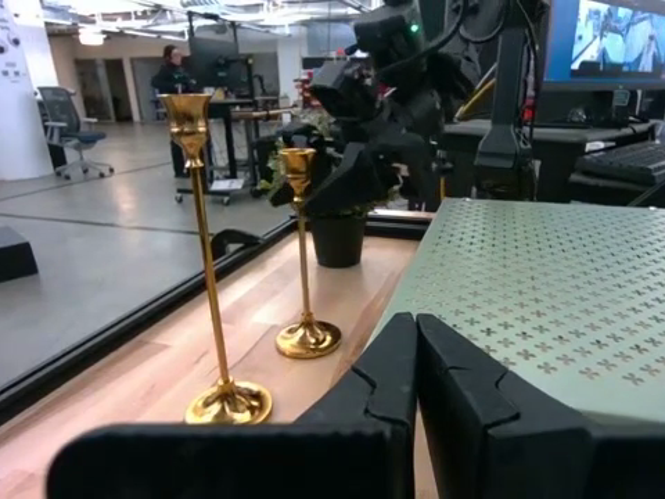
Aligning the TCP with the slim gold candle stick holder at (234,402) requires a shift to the left.
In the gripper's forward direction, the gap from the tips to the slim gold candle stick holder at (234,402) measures 203 millimeters.
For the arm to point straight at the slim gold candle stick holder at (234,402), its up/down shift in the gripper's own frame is 182 millimeters down.
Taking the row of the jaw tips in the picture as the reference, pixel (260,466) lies below it.
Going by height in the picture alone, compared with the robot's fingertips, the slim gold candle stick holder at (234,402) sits lower.
